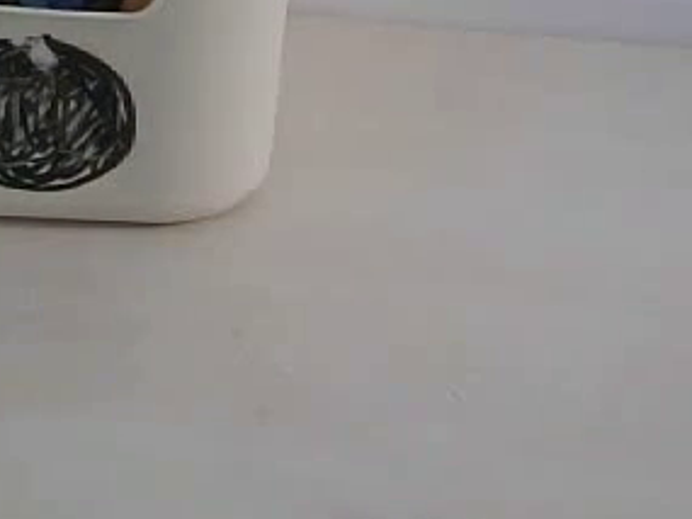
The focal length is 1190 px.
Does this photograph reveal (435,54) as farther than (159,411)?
Yes

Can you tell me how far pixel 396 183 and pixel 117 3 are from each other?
143mm

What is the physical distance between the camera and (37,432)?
0.39 metres

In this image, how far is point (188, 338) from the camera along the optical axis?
0.43m

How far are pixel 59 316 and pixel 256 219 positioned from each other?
99mm

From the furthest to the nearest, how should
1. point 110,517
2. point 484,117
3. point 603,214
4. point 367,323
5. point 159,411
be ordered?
point 484,117
point 603,214
point 367,323
point 159,411
point 110,517

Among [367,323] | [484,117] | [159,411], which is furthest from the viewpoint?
[484,117]

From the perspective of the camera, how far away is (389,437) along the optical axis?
0.39 meters

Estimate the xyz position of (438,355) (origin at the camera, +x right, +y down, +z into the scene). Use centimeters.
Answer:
(3.4, 3.5, 43.2)

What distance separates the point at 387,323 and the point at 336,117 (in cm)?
16.5

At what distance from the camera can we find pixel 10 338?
0.42 m

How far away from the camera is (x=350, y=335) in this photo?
438 millimetres

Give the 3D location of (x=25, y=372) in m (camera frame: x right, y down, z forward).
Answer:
(-0.107, 0.038, 0.409)

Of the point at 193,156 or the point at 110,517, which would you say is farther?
the point at 193,156

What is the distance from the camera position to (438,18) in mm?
682

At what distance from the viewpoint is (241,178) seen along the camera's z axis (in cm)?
49.2

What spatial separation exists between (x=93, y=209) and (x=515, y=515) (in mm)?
212

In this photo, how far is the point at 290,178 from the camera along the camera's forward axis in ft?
1.74

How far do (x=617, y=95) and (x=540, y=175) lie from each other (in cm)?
10.6

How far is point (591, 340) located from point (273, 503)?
146 mm

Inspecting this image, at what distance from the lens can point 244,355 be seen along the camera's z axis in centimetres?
42.4

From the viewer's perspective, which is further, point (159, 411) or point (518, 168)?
point (518, 168)

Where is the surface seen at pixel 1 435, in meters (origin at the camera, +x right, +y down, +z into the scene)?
(-0.108, 0.055, 0.383)
